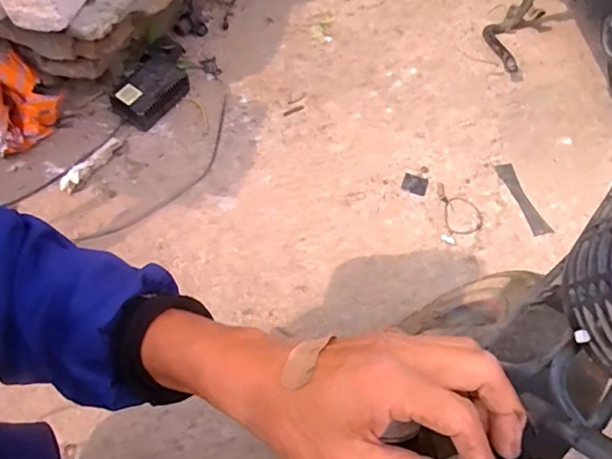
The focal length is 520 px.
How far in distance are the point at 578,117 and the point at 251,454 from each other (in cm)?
95.4

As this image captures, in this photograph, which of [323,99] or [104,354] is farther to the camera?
[323,99]

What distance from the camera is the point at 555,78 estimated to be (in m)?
1.184

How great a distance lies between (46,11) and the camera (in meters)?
0.819

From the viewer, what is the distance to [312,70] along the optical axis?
117.5 cm

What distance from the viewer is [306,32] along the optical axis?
49.03 inches

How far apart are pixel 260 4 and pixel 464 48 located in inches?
19.79

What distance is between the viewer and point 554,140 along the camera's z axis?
1105mm

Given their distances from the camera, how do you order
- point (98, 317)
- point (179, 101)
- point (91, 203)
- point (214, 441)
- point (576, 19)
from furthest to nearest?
point (576, 19) → point (179, 101) → point (91, 203) → point (214, 441) → point (98, 317)

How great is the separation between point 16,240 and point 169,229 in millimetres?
621

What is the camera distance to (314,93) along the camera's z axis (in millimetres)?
1139

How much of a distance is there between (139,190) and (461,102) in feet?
2.307

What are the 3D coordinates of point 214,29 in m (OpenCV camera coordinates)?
(-0.212, -0.464, 1.215)

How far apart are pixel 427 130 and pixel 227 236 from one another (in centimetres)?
47.4

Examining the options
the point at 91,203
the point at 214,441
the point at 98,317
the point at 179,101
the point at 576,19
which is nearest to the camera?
the point at 98,317

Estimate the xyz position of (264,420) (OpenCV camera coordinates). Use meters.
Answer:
(-0.023, 0.106, 0.292)

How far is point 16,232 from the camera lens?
0.350 metres

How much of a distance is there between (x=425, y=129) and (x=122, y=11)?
2.045 ft

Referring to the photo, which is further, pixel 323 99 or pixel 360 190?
pixel 323 99

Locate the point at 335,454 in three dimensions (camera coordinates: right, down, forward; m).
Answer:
(0.016, 0.116, 0.272)

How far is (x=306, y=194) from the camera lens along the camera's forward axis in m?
1.009

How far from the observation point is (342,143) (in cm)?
108.3

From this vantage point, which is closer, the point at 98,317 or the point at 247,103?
the point at 98,317
